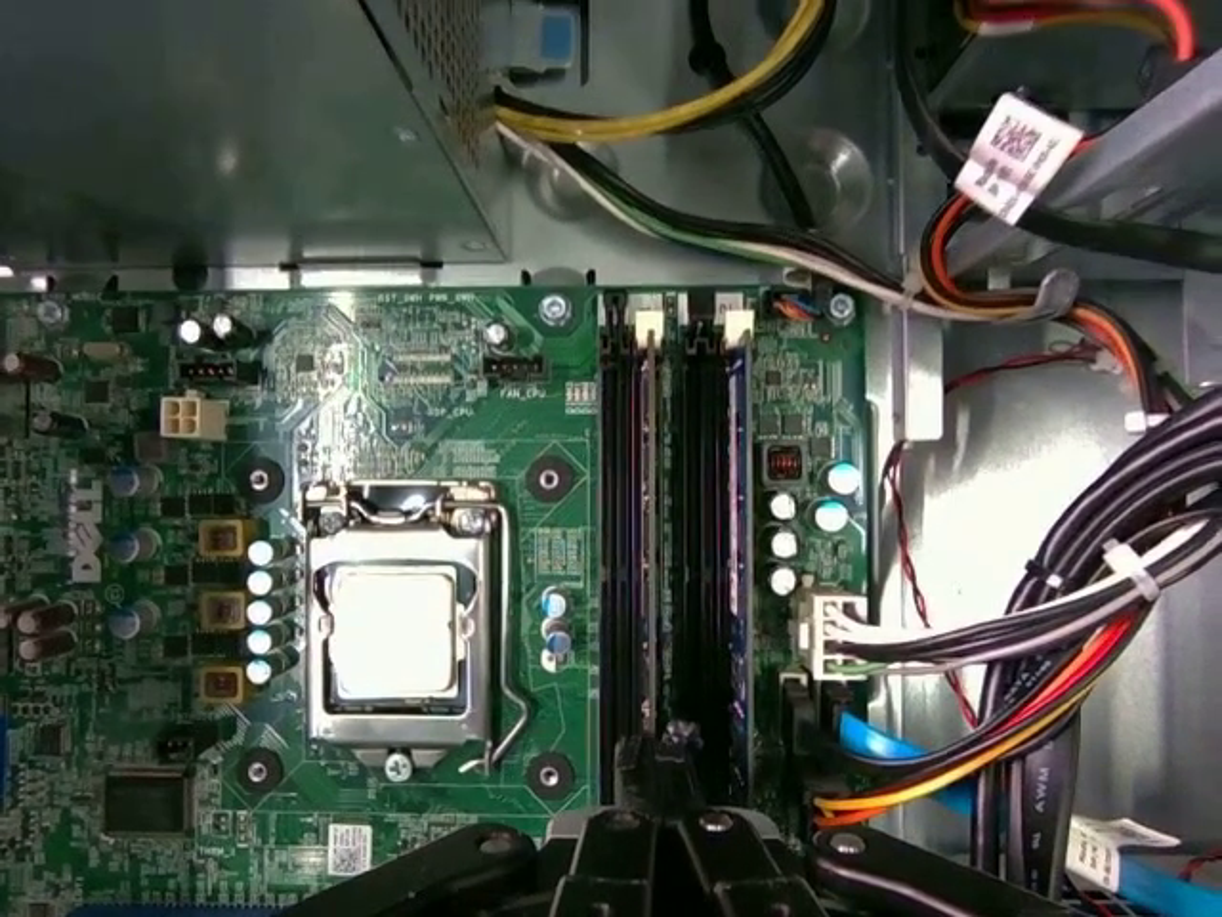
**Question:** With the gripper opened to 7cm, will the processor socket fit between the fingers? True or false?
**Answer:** true

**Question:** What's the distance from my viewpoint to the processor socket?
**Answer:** 18.8cm

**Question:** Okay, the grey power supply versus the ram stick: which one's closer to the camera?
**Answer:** the grey power supply

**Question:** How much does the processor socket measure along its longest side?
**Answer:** 6.6cm

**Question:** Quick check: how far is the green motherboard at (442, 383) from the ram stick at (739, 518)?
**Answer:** 8.3cm

